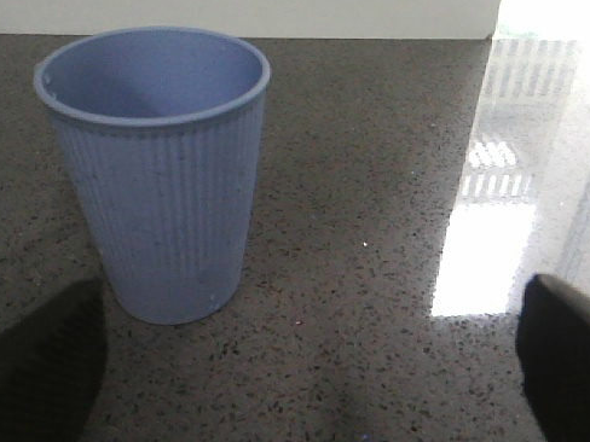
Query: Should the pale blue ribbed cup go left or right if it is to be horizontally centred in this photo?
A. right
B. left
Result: A.
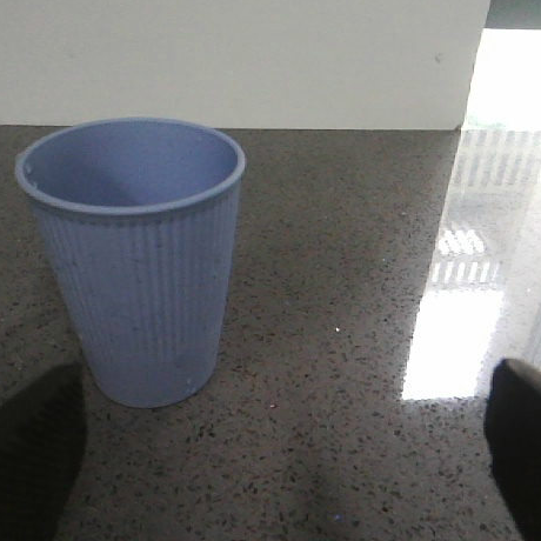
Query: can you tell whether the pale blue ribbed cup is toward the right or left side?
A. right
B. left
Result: B.
